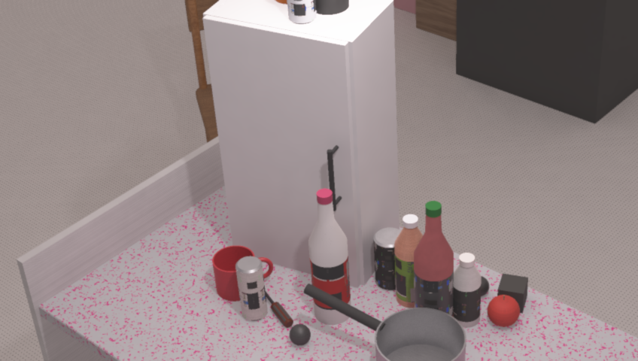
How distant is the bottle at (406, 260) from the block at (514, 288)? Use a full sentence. Measured in 3D, the distance from the block at (514, 288) to the bottle at (406, 260) is 0.7 ft.
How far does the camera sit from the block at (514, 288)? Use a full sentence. Seen from the camera, the block at (514, 288) lies at a depth of 7.5 ft.
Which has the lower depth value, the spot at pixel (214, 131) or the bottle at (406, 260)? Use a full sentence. Comparing how far the spot at pixel (214, 131) and the bottle at (406, 260) are from the camera, the nearer is the bottle at (406, 260).
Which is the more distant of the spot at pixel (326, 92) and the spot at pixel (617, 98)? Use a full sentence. Looking at the spot at pixel (326, 92) and the spot at pixel (617, 98), the one further back is the spot at pixel (617, 98).
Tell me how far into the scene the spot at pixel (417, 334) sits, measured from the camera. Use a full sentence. The spot at pixel (417, 334) appears at a camera distance of 7.3 ft.
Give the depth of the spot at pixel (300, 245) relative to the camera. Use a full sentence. The z-distance from the camera to the spot at pixel (300, 245) is 7.9 ft.
